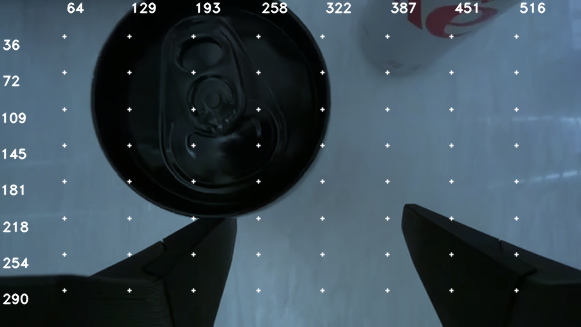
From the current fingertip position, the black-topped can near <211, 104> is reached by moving 4cm to the left, 4cm up and 2cm forward.
